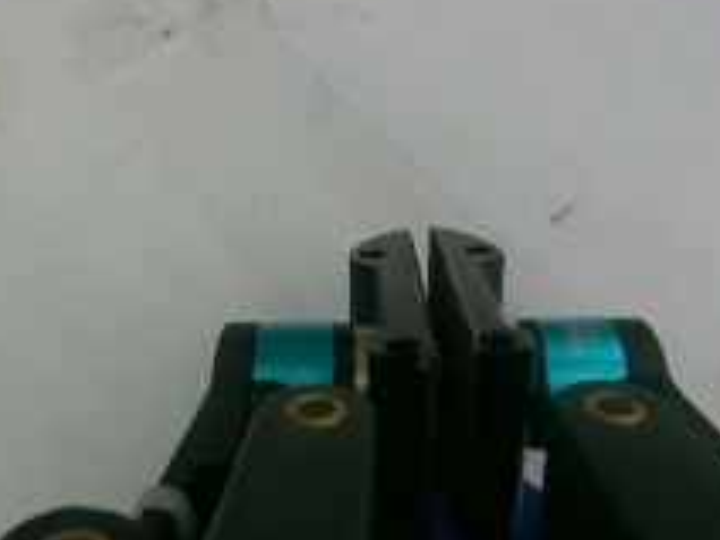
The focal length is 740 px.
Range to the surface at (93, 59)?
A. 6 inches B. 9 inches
A

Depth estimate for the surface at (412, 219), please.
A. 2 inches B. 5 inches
B

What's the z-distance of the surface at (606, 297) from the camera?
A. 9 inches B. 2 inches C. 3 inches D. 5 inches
D

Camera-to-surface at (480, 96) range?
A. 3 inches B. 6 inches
B

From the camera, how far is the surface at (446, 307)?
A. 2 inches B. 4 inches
B

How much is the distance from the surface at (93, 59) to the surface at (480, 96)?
3 inches

